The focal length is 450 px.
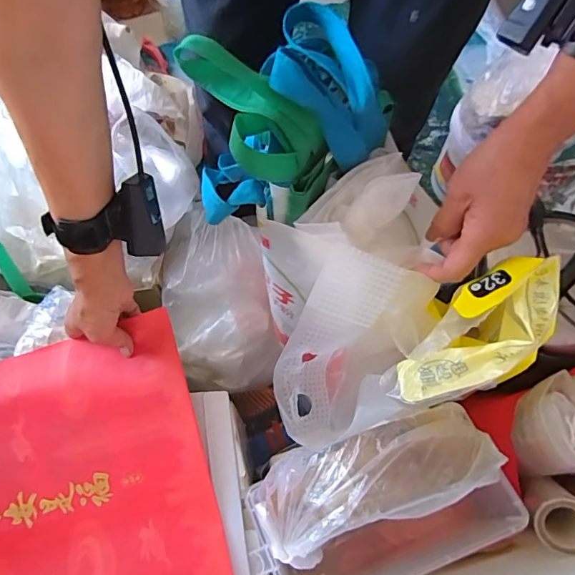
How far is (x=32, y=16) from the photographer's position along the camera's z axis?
0.260 meters

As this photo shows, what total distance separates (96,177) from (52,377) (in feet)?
0.935

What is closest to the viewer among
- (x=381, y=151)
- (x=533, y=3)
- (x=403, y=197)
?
(x=533, y=3)

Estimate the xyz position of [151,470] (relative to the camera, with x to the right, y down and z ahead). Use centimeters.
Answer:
(-15.8, 21.2, 48.6)

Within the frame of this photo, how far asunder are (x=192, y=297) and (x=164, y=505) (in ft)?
1.176

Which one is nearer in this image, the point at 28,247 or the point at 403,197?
the point at 403,197

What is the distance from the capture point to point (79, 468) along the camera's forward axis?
491 millimetres

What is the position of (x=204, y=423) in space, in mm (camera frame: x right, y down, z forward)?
(-102, 167, 524)

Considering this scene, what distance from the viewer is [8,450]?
498 millimetres

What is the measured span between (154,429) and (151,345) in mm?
100

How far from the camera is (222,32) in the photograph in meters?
0.533

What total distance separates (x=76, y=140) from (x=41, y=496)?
0.405 meters

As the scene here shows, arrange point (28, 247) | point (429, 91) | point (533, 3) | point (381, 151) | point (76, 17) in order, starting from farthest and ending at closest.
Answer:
point (28, 247) → point (429, 91) → point (381, 151) → point (533, 3) → point (76, 17)

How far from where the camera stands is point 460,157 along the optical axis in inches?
36.59

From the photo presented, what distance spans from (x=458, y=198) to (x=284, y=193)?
15.0cm

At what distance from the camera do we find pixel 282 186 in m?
0.425

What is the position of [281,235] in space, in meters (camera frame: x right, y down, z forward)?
(-0.008, -0.049, 0.457)

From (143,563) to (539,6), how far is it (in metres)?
0.610

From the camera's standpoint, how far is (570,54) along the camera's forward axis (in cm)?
35.2

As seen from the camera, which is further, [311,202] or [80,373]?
[80,373]

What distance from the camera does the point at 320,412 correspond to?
457 mm

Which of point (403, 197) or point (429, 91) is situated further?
point (429, 91)

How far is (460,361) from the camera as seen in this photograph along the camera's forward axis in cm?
38.8
